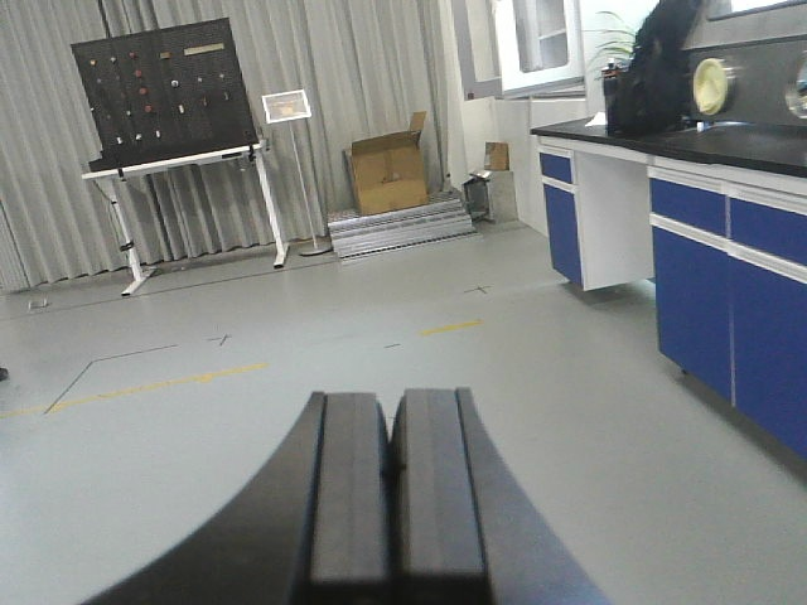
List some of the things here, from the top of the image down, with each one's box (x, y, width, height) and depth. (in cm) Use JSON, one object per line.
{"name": "gray curtain", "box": [0, 0, 448, 285], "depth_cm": 471.0}
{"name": "black backpack", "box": [607, 0, 94, 135], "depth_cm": 189.4}
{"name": "green plant", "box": [588, 11, 49, 56], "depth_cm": 276.2}
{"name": "black pegboard", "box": [72, 19, 185, 151], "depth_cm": 395.4}
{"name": "round beige object", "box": [692, 58, 39, 58], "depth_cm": 171.1}
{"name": "sign stand", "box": [262, 89, 71, 167], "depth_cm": 423.3}
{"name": "cardboard box", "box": [351, 112, 76, 102], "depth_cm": 433.6}
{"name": "blue and white cabinet", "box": [540, 137, 113, 153], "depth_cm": 251.3}
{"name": "cardboard box", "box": [484, 142, 25, 29], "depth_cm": 439.8}
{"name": "blue and white cabinet", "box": [648, 168, 159, 288], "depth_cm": 152.4}
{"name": "stack of metal panels", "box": [328, 190, 149, 70], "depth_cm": 431.0}

